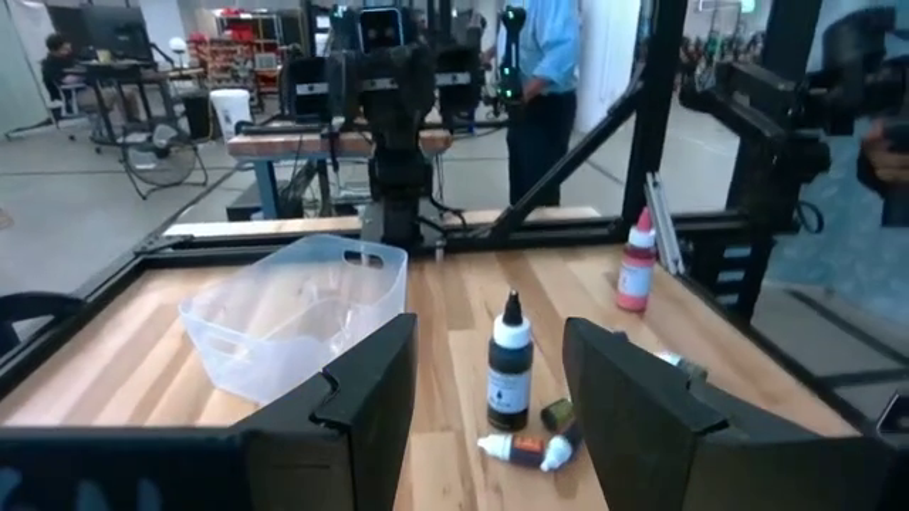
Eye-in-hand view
forward distance from the gripper tips along the tool axis to the bottle at [509, 342] (mm): 205
gripper line to the bottle at [509, 342], vertical (wrist cam) (mm; positive means up): -120
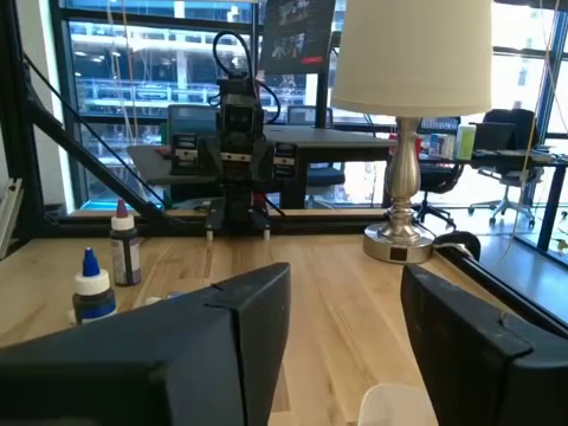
forward distance from the gripper tips along the tool axis to the blue-tipped bottle at [92, 296] (mm): 192
gripper line to the blue-tipped bottle at [92, 296], vertical (wrist cam) (mm; positive means up): -130
